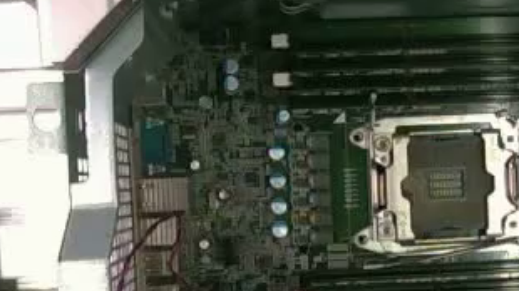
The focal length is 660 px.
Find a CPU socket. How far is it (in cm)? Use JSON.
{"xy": [447, 178], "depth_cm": 35.8}
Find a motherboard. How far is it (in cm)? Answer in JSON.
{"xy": [429, 219], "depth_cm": 35.8}
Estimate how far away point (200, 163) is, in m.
0.355
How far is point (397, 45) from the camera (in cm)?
35.5
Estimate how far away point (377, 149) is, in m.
0.356
